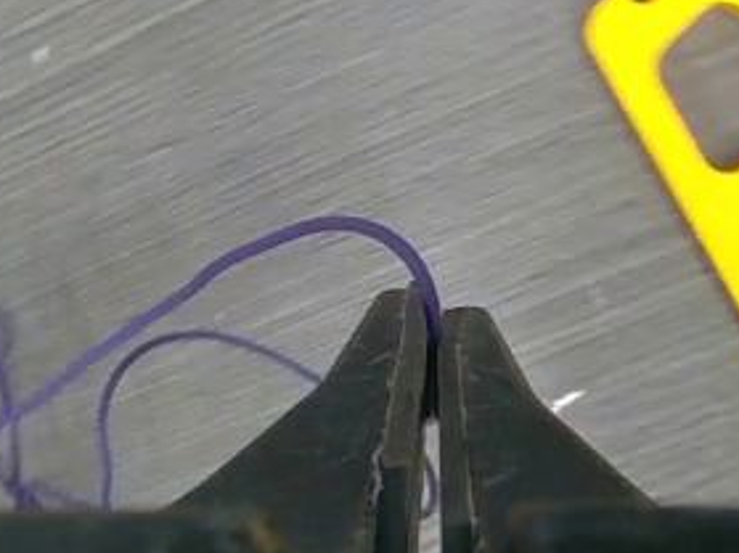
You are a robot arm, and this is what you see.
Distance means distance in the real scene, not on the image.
What's the distance between point x=584, y=226 and point x=17, y=112?
Answer:
Best guess: 157 millimetres.
From where this photo was taken, how far away is point x=237, y=371?
Answer:
Roughly 313 millimetres from the viewpoint.
Give me the range from the camera to point x=186, y=432.
Answer:
I'd say 319 millimetres.
